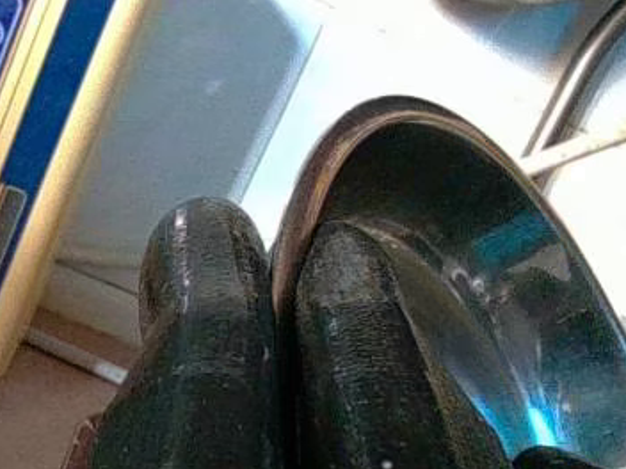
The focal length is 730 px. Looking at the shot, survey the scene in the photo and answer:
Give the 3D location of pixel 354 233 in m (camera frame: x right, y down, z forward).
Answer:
(0.005, 0.000, 0.098)

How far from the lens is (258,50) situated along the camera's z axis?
1.564ft

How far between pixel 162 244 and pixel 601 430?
0.167 metres

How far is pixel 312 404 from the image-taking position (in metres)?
0.069

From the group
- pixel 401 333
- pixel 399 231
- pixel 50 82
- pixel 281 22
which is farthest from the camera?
pixel 281 22

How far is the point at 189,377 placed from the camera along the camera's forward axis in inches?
2.56

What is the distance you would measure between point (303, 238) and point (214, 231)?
14 millimetres

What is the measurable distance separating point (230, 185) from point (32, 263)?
19.1cm

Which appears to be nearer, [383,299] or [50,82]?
[383,299]

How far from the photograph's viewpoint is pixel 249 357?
0.068 m

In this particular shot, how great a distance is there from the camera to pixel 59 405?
1.267 ft

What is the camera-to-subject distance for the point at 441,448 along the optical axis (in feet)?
0.206

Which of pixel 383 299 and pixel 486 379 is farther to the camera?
pixel 486 379

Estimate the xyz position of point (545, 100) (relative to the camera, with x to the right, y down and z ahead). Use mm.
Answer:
(159, -93, 521)

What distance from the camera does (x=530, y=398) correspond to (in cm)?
21.5

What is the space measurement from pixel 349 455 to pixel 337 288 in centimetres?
2.4

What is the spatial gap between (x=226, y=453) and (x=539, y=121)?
0.502 metres

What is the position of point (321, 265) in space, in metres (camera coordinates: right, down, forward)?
(0.001, 0.004, 0.090)

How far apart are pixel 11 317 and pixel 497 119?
35.0 centimetres

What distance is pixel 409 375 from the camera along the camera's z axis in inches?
2.68

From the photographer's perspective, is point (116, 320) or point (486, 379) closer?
point (486, 379)

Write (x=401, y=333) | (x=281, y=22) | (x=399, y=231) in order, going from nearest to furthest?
(x=401, y=333)
(x=399, y=231)
(x=281, y=22)

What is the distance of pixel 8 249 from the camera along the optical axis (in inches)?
12.36
